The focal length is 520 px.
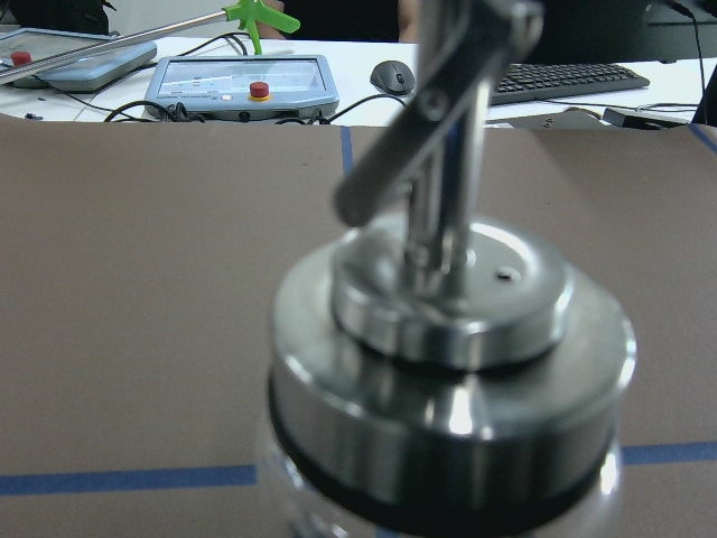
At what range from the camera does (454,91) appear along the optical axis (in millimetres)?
129

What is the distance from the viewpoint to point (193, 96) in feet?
2.601

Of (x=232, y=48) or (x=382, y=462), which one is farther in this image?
(x=232, y=48)

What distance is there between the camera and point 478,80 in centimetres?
12.9

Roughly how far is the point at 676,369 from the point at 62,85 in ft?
3.046

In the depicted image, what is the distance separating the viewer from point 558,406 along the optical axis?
0.137 metres

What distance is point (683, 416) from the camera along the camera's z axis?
0.286 metres

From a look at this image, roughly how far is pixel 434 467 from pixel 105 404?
20.8 centimetres

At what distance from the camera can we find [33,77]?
0.835 m

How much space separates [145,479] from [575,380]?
20.0 centimetres

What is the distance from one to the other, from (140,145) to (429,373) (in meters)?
0.455

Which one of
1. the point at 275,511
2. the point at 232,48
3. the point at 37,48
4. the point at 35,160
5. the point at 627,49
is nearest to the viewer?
the point at 275,511

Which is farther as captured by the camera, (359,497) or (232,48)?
(232,48)

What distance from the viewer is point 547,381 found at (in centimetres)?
14.2

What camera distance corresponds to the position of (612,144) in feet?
1.846

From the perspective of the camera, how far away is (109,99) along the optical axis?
0.841 m

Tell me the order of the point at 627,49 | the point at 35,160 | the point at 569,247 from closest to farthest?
1. the point at 569,247
2. the point at 35,160
3. the point at 627,49

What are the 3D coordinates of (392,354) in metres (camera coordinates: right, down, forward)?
(0.009, 0.024, 0.143)

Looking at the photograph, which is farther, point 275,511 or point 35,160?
point 35,160

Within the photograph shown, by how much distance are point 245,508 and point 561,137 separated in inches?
19.70

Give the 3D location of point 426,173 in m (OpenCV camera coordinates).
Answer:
(0.018, -0.026, 0.144)

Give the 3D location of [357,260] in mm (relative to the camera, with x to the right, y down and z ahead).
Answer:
(-1, -2, 160)

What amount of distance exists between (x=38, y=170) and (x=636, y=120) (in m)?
0.771
